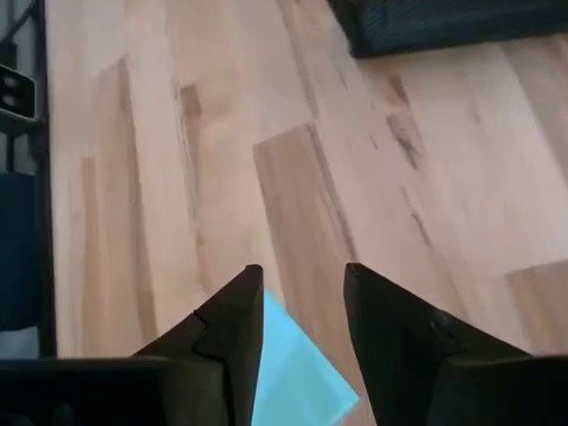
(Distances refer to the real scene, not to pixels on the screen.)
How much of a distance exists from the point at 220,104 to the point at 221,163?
0.040 meters

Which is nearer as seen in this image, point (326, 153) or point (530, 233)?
point (530, 233)

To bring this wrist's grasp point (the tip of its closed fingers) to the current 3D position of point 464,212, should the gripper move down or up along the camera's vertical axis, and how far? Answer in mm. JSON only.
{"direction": "up", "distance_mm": 19}

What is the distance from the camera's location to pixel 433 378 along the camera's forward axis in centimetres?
6.1

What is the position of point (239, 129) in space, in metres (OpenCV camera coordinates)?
(-0.027, -0.051, 0.233)

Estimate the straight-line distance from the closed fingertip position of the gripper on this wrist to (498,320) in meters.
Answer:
0.097

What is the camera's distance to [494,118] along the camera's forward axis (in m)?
0.172

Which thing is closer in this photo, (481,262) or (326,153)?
(481,262)

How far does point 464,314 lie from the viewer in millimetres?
163

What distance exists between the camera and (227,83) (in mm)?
243

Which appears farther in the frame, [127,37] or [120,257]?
[127,37]

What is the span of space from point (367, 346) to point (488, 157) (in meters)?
0.121

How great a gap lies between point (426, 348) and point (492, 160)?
0.134m

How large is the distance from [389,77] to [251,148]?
0.085m

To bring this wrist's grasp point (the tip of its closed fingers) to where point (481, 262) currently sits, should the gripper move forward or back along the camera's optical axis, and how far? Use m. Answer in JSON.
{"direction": "forward", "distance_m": 0.055}

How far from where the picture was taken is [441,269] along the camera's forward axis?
170mm

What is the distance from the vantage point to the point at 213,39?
0.839 ft

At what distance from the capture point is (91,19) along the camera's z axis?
324 mm

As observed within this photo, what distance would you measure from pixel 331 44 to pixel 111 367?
0.708 feet

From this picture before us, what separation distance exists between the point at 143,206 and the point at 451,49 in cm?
20.2

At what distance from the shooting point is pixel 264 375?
196 millimetres

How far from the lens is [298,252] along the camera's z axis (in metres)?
0.201

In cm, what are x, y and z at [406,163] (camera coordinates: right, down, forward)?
(5.8, -2.4, 18.6)

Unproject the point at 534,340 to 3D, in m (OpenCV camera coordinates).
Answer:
(0.098, 0.050, 0.152)

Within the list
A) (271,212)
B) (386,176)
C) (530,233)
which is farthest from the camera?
(271,212)

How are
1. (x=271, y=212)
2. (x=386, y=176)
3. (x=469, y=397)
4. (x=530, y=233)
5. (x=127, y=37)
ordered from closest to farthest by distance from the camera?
(x=469, y=397) → (x=530, y=233) → (x=386, y=176) → (x=271, y=212) → (x=127, y=37)

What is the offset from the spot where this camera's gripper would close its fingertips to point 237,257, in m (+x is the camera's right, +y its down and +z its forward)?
(-0.034, 0.006, 0.107)
